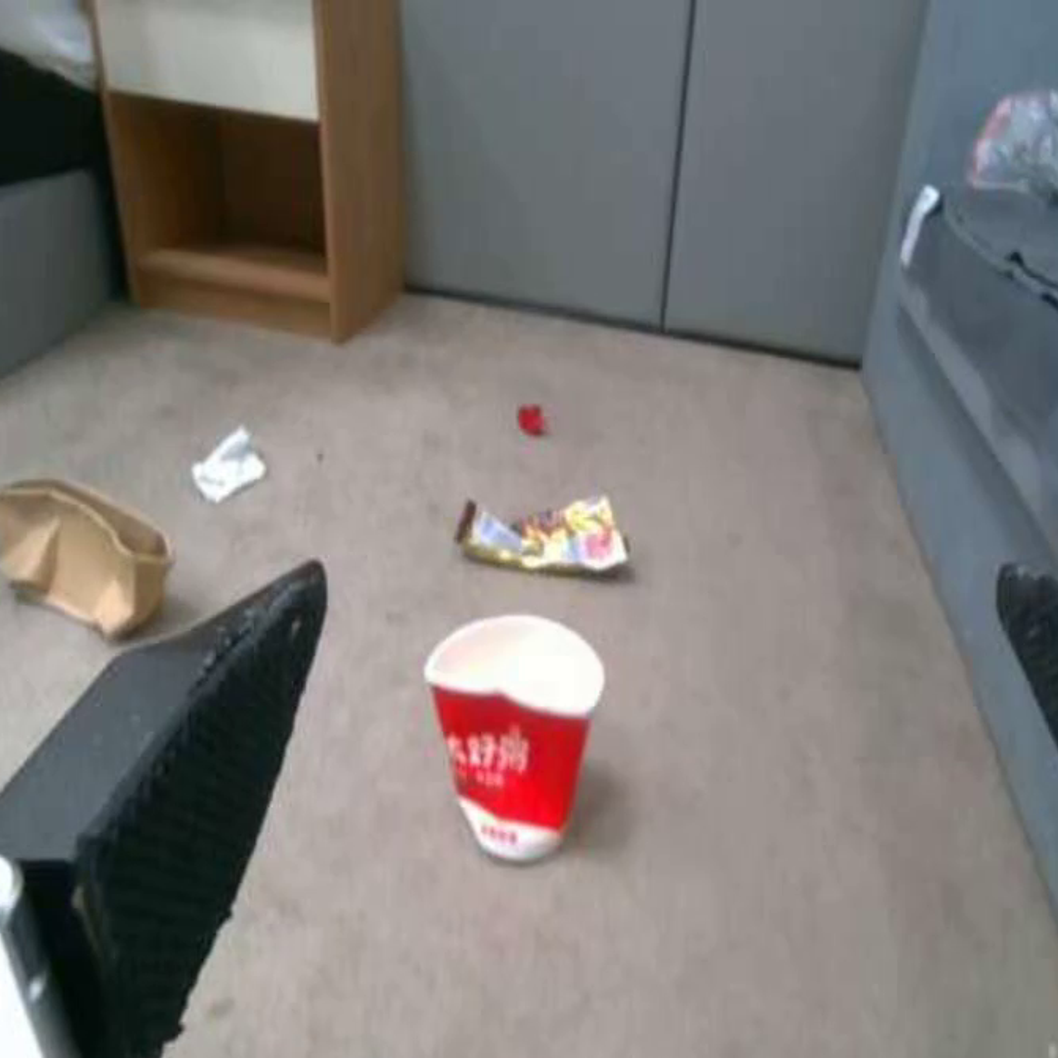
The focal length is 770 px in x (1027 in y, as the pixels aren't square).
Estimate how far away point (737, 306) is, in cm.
155.9
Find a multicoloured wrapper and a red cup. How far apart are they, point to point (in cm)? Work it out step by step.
Multicoloured wrapper: at (546, 538), depth ≈ 89.7 cm
Red cup: at (516, 733), depth ≈ 50.4 cm
Offset in the image plane ≈ 10.8 cm
Depth offset = 89.7 - 50.4 = 39.3 cm
Distance = sqrt(offset in the image plane^2 + depth offset^2) = sqrt(10.8^2 + 39.3^2) = 40.8 cm
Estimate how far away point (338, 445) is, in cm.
104.7
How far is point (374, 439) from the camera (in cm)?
107.6
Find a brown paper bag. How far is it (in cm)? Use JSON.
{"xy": [79, 554], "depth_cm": 73.9}
